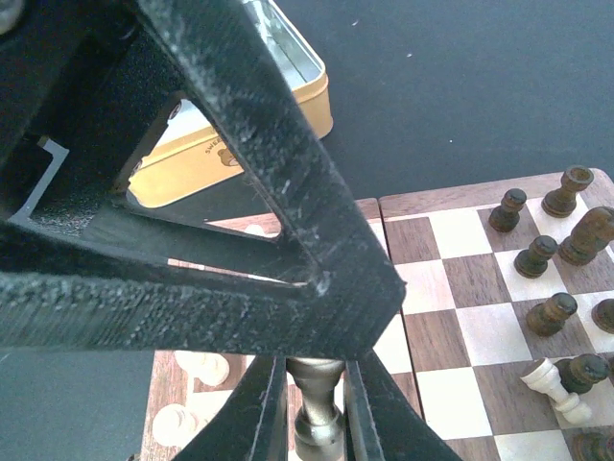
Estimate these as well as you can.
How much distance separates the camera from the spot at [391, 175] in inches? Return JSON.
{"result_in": 11.4}
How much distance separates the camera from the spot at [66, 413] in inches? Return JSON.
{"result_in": 9.0}
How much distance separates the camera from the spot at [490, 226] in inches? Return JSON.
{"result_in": 8.9}
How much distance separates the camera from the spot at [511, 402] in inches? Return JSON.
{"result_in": 6.9}
